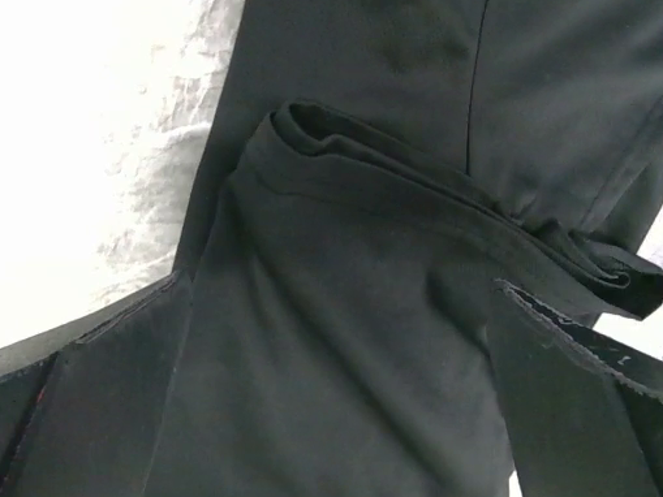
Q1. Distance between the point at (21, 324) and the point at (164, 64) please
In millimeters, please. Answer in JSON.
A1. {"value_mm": 111}

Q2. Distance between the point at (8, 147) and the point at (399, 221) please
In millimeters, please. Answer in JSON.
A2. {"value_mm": 141}

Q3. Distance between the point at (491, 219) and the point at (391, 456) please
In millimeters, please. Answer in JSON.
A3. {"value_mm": 150}

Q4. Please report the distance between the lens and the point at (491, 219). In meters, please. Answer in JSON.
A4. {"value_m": 0.210}

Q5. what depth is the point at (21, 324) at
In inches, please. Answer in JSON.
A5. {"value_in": 7.7}

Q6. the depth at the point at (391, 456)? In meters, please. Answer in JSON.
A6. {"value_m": 0.283}

